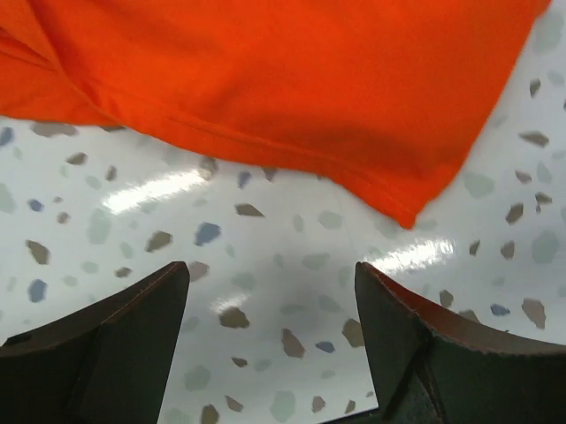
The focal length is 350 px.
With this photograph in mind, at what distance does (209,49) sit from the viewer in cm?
17.2

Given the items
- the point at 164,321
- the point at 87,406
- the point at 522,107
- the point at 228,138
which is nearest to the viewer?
the point at 87,406

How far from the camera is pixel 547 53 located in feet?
0.683

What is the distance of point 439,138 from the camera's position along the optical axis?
18.3 cm

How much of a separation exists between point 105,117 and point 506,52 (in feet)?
0.777

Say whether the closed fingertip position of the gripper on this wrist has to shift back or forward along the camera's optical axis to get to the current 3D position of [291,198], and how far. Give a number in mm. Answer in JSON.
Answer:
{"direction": "forward", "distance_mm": 69}

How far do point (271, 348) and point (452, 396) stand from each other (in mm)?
168

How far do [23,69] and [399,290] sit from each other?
0.834 feet

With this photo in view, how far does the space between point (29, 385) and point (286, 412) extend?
194mm

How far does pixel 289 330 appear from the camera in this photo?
0.715ft

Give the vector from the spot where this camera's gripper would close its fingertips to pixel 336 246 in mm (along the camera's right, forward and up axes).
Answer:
(38, 68, 4)

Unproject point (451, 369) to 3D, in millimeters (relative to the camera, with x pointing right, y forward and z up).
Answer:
(31, 65, -29)

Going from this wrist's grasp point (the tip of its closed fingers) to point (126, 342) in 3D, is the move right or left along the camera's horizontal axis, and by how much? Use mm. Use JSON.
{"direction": "left", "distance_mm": 35}

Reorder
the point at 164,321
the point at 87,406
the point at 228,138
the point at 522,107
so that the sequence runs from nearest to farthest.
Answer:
the point at 87,406 < the point at 164,321 < the point at 228,138 < the point at 522,107

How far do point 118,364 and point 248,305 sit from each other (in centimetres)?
13.5

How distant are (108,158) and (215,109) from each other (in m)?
0.092

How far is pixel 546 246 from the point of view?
210mm

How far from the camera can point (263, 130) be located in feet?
0.598

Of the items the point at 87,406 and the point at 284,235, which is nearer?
the point at 87,406

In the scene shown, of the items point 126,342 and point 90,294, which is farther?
point 90,294

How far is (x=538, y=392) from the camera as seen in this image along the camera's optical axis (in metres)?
0.048

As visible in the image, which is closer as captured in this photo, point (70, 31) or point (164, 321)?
point (164, 321)

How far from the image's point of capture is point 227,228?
219mm

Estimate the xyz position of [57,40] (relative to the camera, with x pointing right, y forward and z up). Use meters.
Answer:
(-0.133, 0.196, 0.100)

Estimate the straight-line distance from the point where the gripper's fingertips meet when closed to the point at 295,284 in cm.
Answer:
7.3

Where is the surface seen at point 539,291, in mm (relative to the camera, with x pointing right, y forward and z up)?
(155, 210, -47)

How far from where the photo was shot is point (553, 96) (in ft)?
0.684
